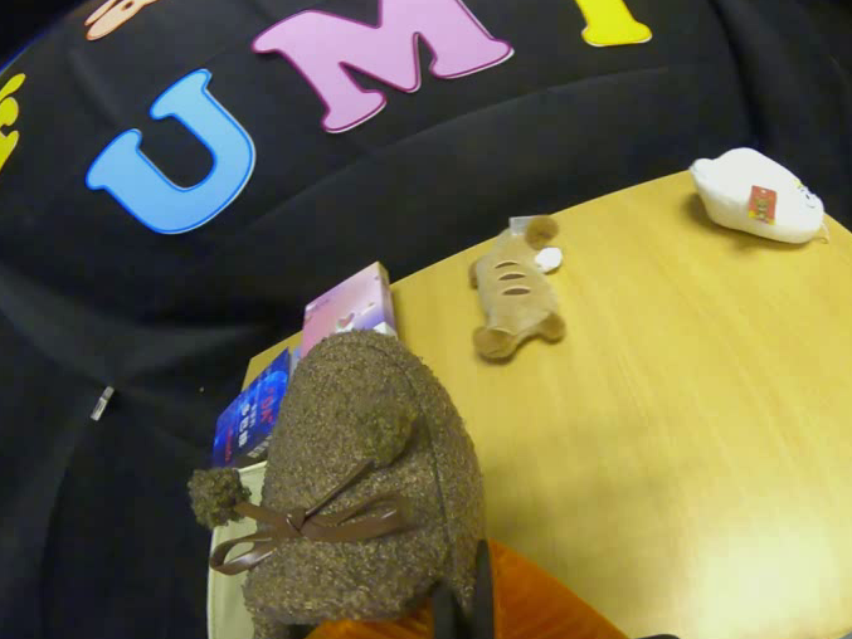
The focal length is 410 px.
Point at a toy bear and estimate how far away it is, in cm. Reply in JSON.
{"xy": [519, 289], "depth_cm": 50.3}
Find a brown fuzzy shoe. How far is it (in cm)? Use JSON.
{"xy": [364, 479], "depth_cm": 12.2}
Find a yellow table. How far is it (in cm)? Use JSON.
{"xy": [734, 442], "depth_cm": 33.2}
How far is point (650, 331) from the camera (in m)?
0.46
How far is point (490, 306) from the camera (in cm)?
51.7
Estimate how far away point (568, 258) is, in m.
0.60
